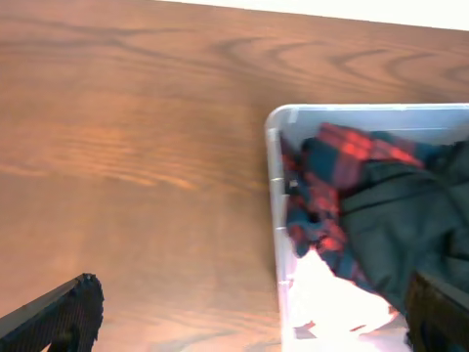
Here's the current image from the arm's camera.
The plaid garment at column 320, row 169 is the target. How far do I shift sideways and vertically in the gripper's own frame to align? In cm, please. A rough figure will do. right by 8 cm; down by 7 cm
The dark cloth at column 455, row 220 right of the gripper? yes
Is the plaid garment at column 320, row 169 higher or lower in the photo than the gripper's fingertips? higher
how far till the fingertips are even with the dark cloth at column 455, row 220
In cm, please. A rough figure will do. 20 cm
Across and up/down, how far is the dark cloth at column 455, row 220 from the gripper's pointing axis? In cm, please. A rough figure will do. right by 21 cm; down by 11 cm
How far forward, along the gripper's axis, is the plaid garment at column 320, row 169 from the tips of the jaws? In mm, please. 244 mm
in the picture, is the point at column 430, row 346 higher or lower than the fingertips lower
